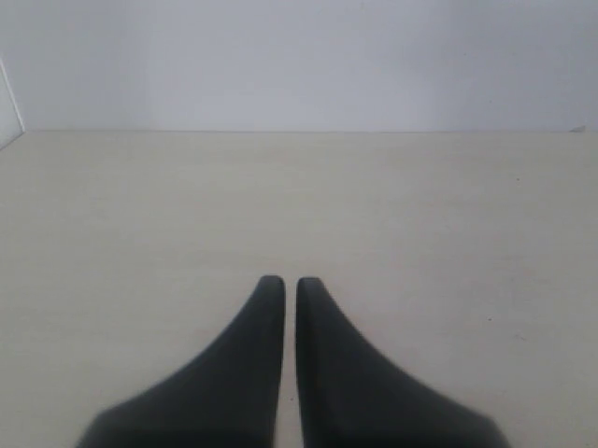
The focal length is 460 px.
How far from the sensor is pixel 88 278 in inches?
16.30

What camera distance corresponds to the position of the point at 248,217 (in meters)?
0.49

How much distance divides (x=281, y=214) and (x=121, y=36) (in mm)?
332

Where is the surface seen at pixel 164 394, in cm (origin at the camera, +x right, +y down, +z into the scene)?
(-1.8, 2.6, 6.4)

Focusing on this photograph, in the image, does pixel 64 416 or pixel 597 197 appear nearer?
pixel 64 416

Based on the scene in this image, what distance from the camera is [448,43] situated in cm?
58.7

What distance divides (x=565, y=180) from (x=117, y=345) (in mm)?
512

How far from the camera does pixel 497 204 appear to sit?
505 millimetres

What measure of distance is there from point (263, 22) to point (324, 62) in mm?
93

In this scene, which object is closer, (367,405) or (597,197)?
(367,405)

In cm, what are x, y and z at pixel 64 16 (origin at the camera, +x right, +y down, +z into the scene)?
(-29.9, -24.0, 59.5)

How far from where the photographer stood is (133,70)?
0.63m

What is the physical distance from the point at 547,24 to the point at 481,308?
0.39 metres

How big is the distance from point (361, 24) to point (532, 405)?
457mm

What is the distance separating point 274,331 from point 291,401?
0.801ft

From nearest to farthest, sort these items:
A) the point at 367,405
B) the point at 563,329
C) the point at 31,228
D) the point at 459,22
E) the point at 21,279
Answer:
the point at 367,405, the point at 563,329, the point at 21,279, the point at 31,228, the point at 459,22

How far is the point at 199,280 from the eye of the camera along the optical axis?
1.341 ft

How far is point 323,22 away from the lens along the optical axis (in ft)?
1.90

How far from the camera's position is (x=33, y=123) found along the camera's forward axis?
0.69 meters

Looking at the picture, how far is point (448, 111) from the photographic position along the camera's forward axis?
0.64 m

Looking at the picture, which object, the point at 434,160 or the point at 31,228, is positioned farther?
the point at 434,160

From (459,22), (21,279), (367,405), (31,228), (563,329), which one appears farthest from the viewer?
(459,22)

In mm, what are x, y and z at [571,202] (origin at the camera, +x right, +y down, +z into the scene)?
(300, -1, 508)
